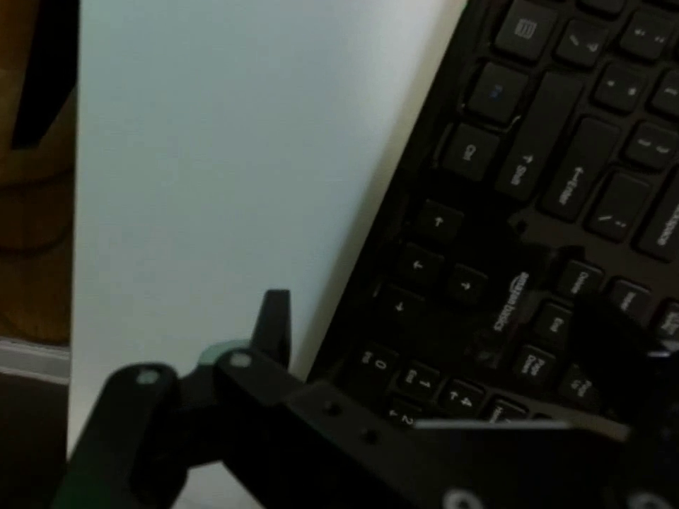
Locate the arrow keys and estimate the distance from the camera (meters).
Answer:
(420, 263), 0.211 meters

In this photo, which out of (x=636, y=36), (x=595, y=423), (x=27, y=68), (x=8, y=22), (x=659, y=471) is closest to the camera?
(x=659, y=471)

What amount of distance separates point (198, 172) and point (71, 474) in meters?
0.166

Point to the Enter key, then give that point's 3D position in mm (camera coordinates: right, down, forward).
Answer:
[581,169], at (90, -32, 195)

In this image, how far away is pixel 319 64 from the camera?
0.215 metres

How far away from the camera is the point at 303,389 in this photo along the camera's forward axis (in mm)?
97

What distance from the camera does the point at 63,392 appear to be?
3.232 ft

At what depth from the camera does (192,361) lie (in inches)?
9.75

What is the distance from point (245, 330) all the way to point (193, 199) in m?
0.065

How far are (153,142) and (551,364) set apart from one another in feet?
0.630

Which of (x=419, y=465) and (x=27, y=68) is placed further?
(x=27, y=68)

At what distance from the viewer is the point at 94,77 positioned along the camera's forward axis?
0.226m

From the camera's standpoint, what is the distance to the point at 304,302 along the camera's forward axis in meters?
0.236

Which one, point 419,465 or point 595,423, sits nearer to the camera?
point 419,465

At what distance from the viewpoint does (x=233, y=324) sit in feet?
0.794

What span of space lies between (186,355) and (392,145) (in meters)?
0.138

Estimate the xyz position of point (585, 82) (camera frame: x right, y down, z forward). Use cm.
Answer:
(9.0, -6.3, 19.3)

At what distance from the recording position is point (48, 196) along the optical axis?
1038 mm

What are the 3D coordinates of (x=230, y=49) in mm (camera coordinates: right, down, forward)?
(-46, -86, 217)
